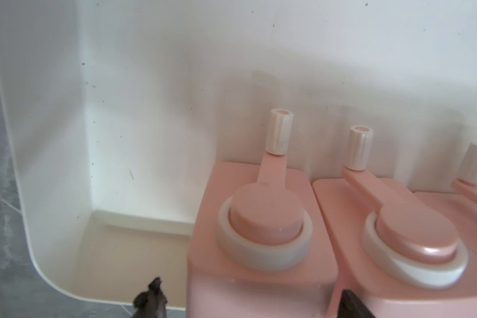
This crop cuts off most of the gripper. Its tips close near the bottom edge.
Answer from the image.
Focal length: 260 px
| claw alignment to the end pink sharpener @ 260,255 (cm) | right 0.2 and up 2.3 |
